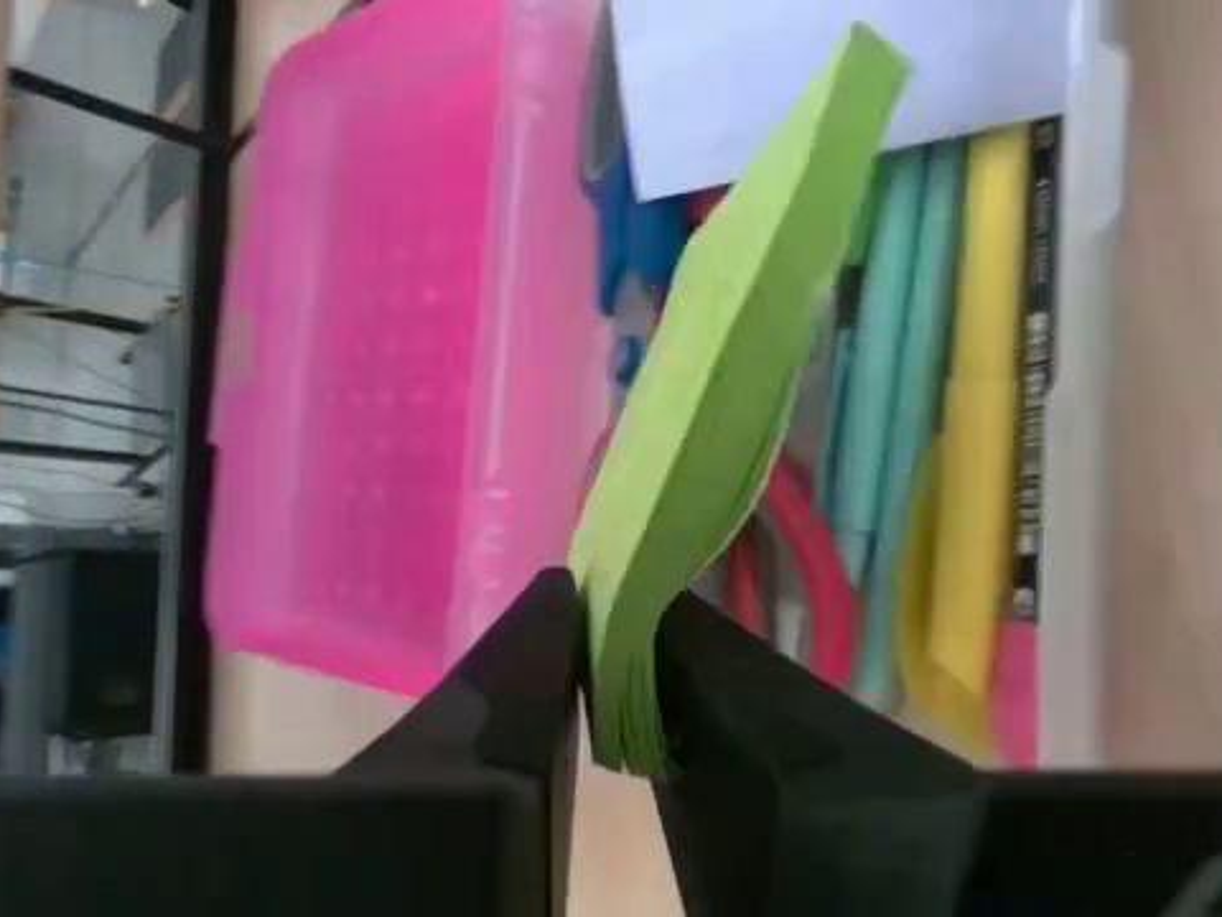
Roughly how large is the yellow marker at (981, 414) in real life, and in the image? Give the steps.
Actual size ≈ 9.6 cm
Edge pixels: (959, 708), (1004, 129)
Size in pixels = √((1004 - 959)² + (708 - 129)²) = 581 px
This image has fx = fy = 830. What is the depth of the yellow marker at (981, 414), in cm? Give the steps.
Distance from the camera = focal length × actual size / size in pixels = 830 × 9.6 / 581 = 13.7 cm
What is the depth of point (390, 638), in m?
0.26
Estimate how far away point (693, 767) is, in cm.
7.8
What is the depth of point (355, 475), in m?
0.29
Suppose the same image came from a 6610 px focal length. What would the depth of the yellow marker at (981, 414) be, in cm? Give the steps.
Distance from the camera = focal length × actual size / size in pixels = 6610 × 9.6 / 581 = 109.2 cm
